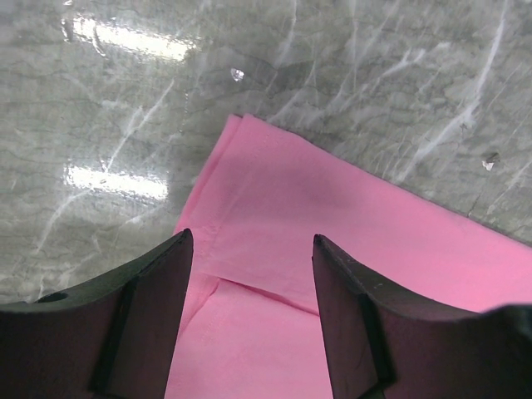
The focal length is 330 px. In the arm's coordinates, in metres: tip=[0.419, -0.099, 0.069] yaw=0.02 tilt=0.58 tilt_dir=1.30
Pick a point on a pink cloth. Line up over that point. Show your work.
Pink cloth: pixel (268, 190)
Going straight down, the gripper lands at: (240, 202)
Gap right in the picture ~ 0.018 m
Gap up in the picture ~ 0.007 m
Picture right, in the arm's axes = (cos(yaw), sin(yaw)) = (cos(0.02), sin(0.02)) = (1.000, 0.020)
Picture up, in the arm's axes = (-sin(yaw), cos(yaw)) = (-0.020, 1.000)
Move = gap right * picture right + gap up * picture up = 0.018 * (1.000, 0.020) + 0.007 * (-0.020, 1.000) = (0.018, 0.007) m
Target = tip + move = (0.419, -0.099) + (0.018, 0.007) = (0.437, -0.092) m
Length of the move = sqrt(0.018**2 + 0.007**2) = 0.019 m
Already lined up (within 0.02 m)? 0.019 < 0.02, so yes
